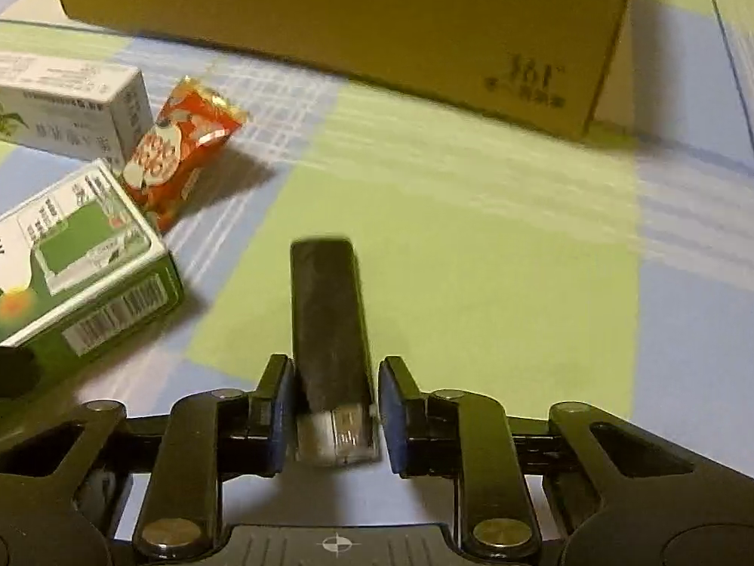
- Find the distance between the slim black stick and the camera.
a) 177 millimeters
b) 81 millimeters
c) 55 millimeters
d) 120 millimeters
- a
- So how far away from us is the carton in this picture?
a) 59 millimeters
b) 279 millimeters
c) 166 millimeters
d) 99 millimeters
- c
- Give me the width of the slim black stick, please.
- 22 millimeters
